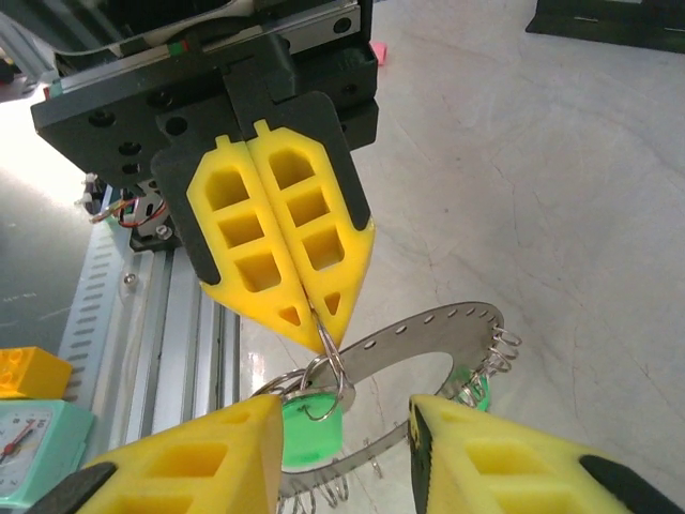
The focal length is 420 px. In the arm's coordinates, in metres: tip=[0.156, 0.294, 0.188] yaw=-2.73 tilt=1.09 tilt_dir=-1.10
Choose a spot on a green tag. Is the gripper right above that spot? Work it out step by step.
Green tag: at (313, 441)
Spot straight below the gripper: (385, 503)
Error right in the picture ~ -0.015 m
Error up in the picture ~ 0.003 m
Picture right, in the arm's axes = (cos(yaw), sin(yaw)) = (cos(-2.73), sin(-2.73)) = (-0.916, -0.400)
Picture up, in the arm's axes = (-sin(yaw), cos(yaw)) = (0.400, -0.916)
Move = error right * picture right + error up * picture up = -0.015 * (-0.916, -0.400) + 0.003 * (0.400, -0.916) = (0.015, 0.003) m
Target = tip + move = (0.156, 0.294) + (0.015, 0.003) = (0.171, 0.297) m
Distance to move = sqrt(0.015**2 + 0.003**2) = 0.015 m
Lined up (within 0.02 m)? 0.015 < 0.02, so yes
